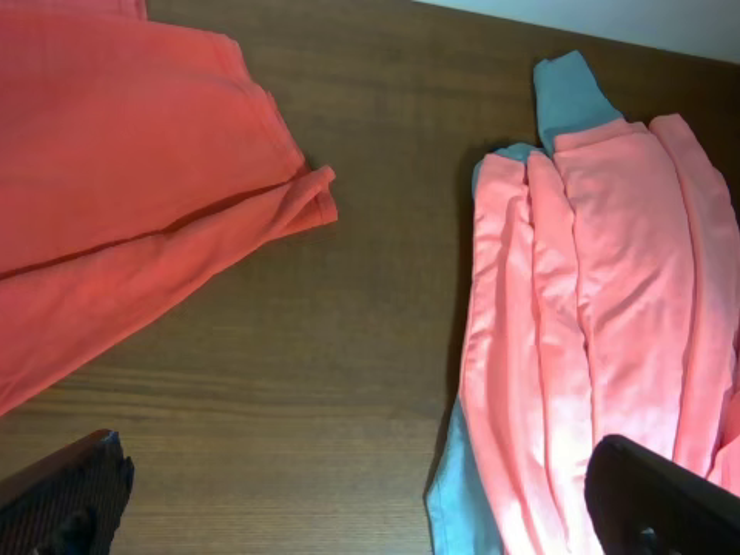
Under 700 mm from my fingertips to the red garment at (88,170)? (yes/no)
Yes
